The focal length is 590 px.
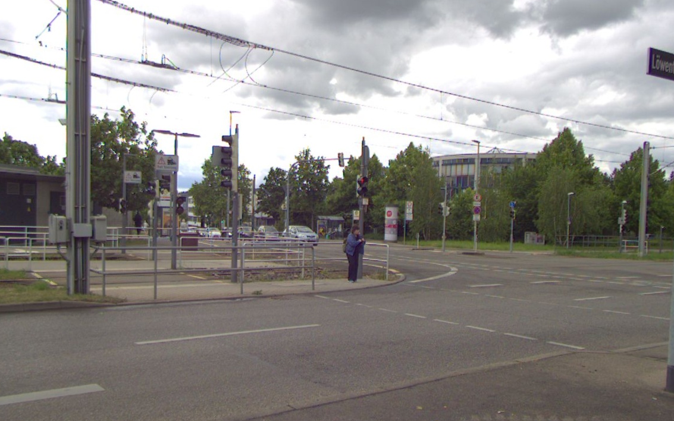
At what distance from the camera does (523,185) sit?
68.0 m

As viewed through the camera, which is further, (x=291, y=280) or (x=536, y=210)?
(x=536, y=210)

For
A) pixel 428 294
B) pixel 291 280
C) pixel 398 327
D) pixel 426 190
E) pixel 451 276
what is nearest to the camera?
pixel 398 327

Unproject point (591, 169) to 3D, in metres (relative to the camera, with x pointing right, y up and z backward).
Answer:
(27.59, 4.31, -68.61)

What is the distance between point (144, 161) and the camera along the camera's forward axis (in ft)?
98.8

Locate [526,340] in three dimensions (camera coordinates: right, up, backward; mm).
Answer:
(2468, -1661, -8085)

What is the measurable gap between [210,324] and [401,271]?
449 inches

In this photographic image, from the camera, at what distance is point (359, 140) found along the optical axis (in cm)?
1739

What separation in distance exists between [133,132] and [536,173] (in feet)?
160

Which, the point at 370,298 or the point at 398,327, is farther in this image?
the point at 370,298

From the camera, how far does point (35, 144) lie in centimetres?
5790

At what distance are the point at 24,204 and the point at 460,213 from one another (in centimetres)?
5260

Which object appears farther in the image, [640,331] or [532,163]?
[532,163]

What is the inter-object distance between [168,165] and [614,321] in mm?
12650

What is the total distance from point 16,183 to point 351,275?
21.3 meters

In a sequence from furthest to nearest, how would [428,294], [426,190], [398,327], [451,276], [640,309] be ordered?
[426,190]
[451,276]
[428,294]
[640,309]
[398,327]

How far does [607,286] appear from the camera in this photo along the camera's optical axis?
630 inches

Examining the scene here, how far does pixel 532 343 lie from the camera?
7.74 m

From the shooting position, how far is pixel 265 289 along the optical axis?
12351mm

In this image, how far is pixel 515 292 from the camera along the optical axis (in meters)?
14.0

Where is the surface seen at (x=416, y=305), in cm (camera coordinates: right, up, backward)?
(143, -171, -1105)

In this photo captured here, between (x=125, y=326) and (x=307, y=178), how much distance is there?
2738 inches

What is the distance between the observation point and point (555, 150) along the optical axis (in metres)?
69.1
